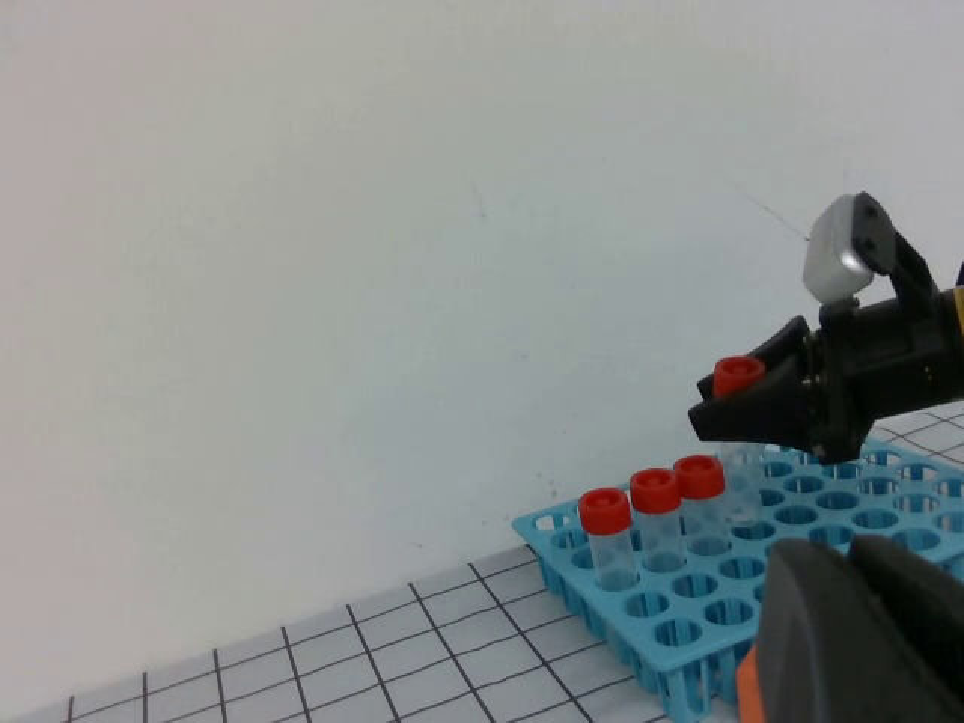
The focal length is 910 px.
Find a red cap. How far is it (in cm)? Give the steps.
Position in the image: (604, 508)
Opposite edges: (579, 511), (630, 511)
Size in the image = 630 - 579 = 51 px
Physical size: about 2.8 cm
Depth = focal length * physical size / size in the image = 910 * 2.8 / 51 = 50.0 cm
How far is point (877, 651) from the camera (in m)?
0.084
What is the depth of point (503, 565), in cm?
66.5
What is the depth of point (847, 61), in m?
0.688
